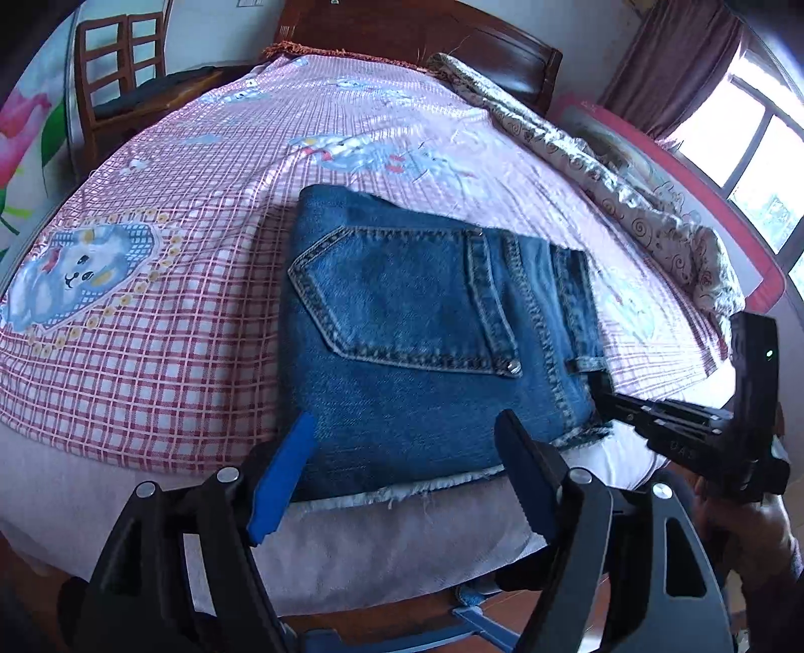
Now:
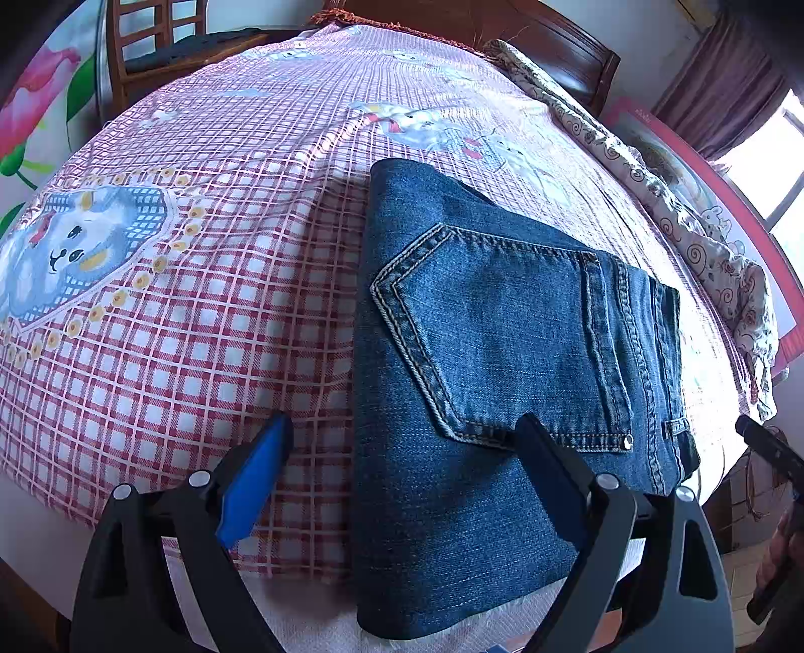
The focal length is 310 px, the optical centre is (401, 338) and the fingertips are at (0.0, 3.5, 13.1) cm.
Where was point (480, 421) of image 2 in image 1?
[365, 345]
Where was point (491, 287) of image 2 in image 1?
[378, 262]
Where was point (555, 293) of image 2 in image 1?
[434, 261]
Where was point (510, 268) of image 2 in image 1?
[396, 248]
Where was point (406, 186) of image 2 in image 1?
[320, 204]
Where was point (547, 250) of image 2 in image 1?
[433, 232]
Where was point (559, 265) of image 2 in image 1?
[441, 241]
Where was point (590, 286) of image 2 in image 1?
[472, 253]
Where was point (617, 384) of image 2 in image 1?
[499, 322]
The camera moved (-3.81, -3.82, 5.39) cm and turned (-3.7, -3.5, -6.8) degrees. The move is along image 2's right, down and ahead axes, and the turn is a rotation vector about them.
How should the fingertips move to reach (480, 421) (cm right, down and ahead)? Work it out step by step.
Same point in image 1: (365, 345)
Lens distortion: small
With the camera's turn undone = (365, 345) rotated by (3.7, 3.5, 6.8) degrees = (385, 322)
Parallax in y = 322 - 421 = -99 px
Pixels from centre = 322 - 338 = -16 px
Depth = (focal length * move down - pixels from centre * move ahead) / parallax = (310 * (-3.82) - (-16) * 5.39) / (-99) = (-1184.2 - (-86.24)) / (-99) = -1097.96 / (-99) = 11.1 cm
Right of the camera ≈ 2.9 cm
Down from the camera ≈ 3.1 cm
Offset = (right, down, depth) - fingertips = (2.9, 3.1, 11.1) - (0.0, 3.5, 13.1) = (2.9, -0.4, -2.0) cm
If I closed now, would that point be between the fingertips? maybe
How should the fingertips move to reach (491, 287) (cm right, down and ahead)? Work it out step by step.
Same point in image 1: (378, 262)
Lens distortion: small
With the camera's turn undone = (378, 262) rotated by (3.7, 3.5, 6.8) degrees = (407, 239)
Parallax in x = 407 - 491 = -84 px
Pixels from centre = 407 - 401 = 6 px
Depth = (focal length * move right - pixels from centre * move ahead) / parallax = (310 * (-3.81) - 6 * 5.39) / (-84) = (-1181.1 - 32.34) / (-84) = -1213.44 / (-84) = 14.4 cm
Right of the camera ≈ 4.3 cm
Down from the camera ≈ -2.5 cm
Offset = (right, down, depth) - fingertips = (4.3, -2.5, 14.4) - (0.0, 3.5, 13.1) = (4.3, -6.0, 1.3) cm
If I closed now, would that point be between the fingertips? no
